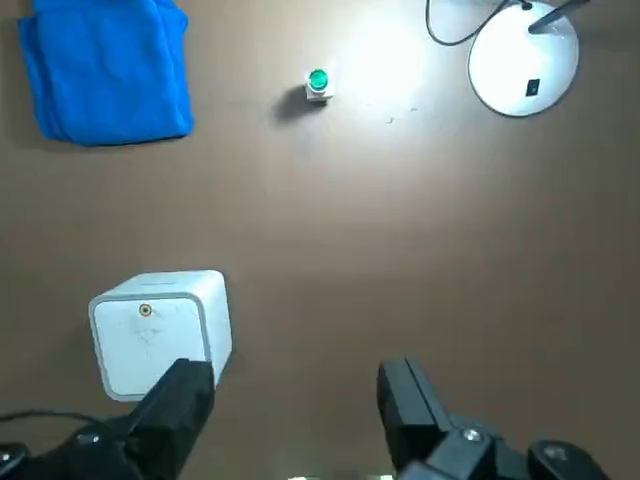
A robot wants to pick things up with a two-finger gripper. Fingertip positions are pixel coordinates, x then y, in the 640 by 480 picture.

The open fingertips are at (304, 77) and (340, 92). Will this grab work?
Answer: Yes

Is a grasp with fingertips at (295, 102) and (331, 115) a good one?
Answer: No

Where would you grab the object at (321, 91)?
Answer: [[319, 65], [320, 105]]

